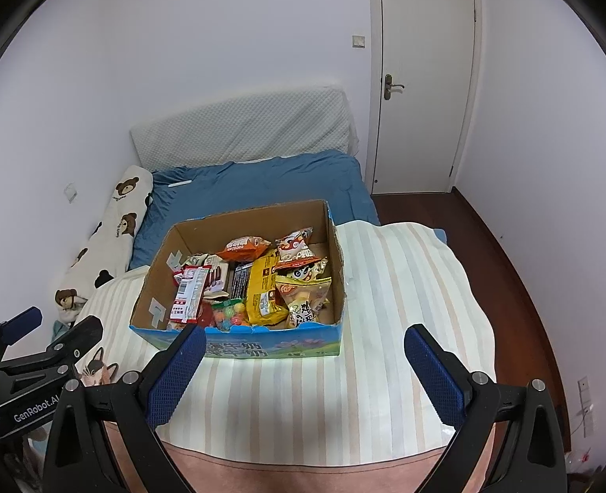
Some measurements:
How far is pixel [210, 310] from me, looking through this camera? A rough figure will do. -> Around 42 cm.
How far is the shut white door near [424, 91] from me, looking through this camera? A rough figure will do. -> Around 132 cm.
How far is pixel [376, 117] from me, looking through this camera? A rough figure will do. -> Around 148 cm.
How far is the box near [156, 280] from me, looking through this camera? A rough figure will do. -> Around 41 cm.
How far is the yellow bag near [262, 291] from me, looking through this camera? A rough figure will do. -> Around 42 cm.
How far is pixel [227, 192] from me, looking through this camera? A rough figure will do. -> Around 133 cm.
